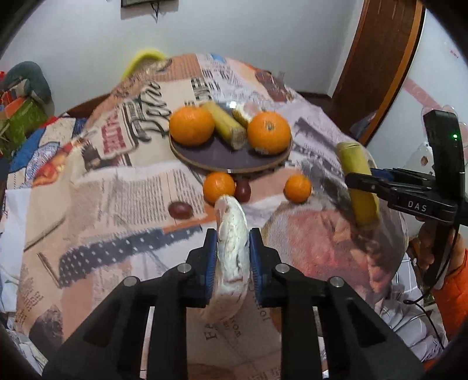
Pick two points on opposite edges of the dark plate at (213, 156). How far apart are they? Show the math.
Real span ≈ 16.2 cm
Opposite edges: (170, 147), (286, 158)
Apparent span = √((286 - 170)² + (158 - 147)²) = 117 px
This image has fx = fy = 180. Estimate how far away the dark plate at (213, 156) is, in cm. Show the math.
Depth = focal length · real span / apparent span = 180 · 16.2 / 117 = 24.9 cm
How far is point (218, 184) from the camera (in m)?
0.19
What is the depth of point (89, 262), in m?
0.13
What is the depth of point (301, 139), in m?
0.30
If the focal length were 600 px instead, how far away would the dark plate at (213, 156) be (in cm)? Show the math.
Depth = focal length · real span / apparent span = 600 · 16.2 / 117 = 83.1 cm
